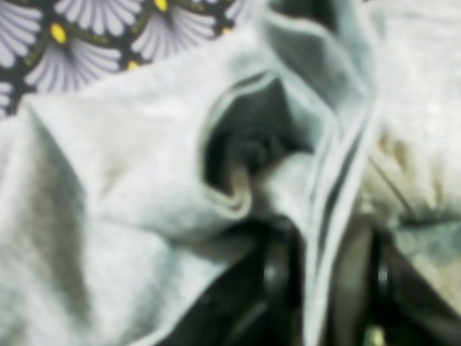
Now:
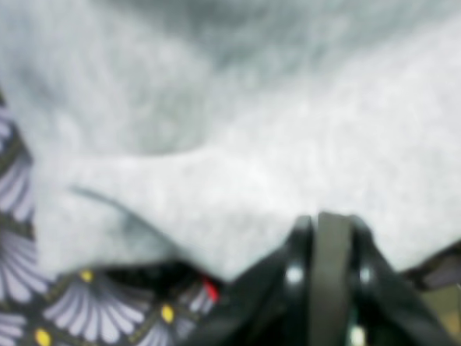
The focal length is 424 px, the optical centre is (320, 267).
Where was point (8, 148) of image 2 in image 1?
out of view
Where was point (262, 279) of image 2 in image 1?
on the gripper
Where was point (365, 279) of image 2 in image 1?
on the gripper
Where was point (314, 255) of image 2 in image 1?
on the gripper
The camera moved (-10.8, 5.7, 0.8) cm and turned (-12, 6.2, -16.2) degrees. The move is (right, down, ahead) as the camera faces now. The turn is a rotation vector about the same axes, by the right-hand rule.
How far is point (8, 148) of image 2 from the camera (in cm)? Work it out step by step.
In image 1: out of view, so can't triangulate
Estimated depth ≈ 11.9 cm
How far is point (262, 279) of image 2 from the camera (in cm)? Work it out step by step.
In image 1: it moves with the camera, so can't triangulate
Estimated depth ≈ 9.4 cm
